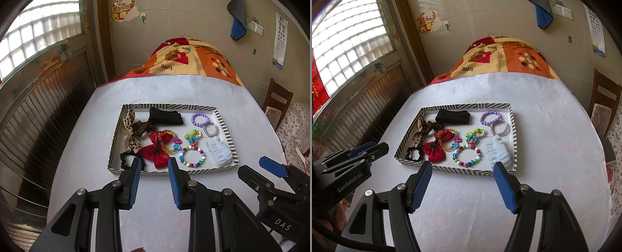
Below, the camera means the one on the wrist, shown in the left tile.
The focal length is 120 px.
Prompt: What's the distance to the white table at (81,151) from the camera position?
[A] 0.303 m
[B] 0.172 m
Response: [A] 0.303 m

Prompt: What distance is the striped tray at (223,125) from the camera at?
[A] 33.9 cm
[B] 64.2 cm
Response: [A] 33.9 cm

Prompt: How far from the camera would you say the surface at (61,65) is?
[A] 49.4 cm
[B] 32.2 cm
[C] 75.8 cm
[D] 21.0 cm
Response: [B] 32.2 cm

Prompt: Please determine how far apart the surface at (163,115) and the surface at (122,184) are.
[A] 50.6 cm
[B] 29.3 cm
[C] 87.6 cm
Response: [B] 29.3 cm

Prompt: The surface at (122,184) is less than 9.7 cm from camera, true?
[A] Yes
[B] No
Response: [A] Yes

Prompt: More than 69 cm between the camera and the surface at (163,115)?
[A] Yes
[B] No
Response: [B] No

